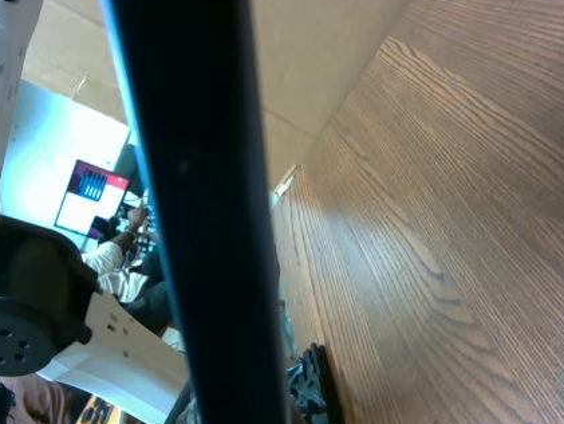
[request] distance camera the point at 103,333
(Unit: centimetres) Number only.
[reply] 32.0
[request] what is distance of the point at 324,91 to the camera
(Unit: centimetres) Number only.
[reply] 82.9
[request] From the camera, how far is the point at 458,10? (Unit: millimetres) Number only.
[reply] 629
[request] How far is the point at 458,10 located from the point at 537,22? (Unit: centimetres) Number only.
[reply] 15.9
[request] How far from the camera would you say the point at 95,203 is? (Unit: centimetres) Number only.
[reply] 311.3
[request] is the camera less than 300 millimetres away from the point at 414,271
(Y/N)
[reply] N
